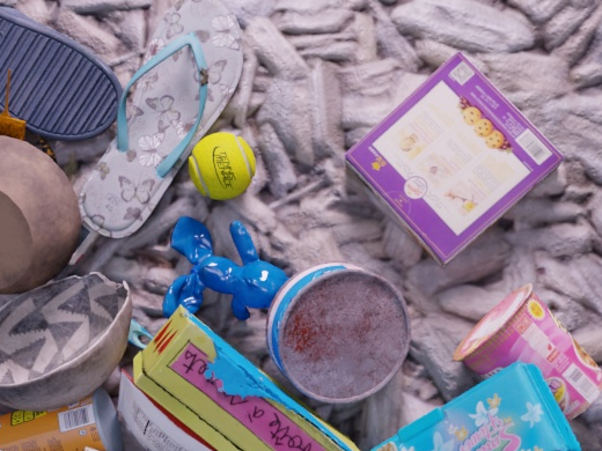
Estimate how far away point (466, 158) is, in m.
0.991
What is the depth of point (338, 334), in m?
0.982
